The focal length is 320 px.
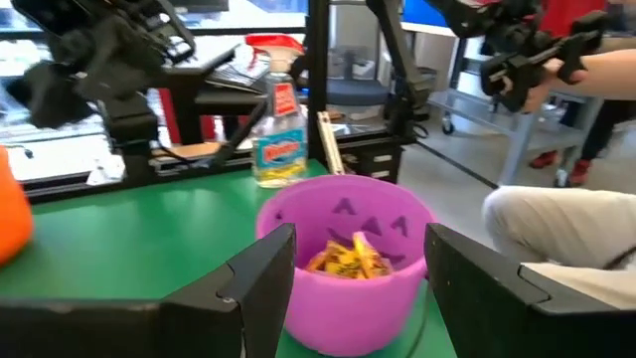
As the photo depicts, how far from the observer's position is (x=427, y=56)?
315.9 centimetres

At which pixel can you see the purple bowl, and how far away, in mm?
[343,260], 395 mm

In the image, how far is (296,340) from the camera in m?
0.345

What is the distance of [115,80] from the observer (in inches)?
10.27

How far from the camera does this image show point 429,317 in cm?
37.7

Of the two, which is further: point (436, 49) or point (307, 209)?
point (436, 49)

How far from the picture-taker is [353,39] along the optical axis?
8.417 ft

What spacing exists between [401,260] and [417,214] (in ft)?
0.218

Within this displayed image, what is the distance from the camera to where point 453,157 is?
266.7 centimetres

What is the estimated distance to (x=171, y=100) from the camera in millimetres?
912

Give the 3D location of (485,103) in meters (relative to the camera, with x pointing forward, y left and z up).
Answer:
(2.646, -1.362, 0.646)

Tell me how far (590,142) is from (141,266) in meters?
2.793

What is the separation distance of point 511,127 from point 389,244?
2220 mm

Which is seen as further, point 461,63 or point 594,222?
point 461,63

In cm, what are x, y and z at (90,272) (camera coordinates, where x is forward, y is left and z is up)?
(41.7, 30.2, -11.9)

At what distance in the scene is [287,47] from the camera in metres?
0.506

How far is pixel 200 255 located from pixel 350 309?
0.899ft

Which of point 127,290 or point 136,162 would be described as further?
point 136,162
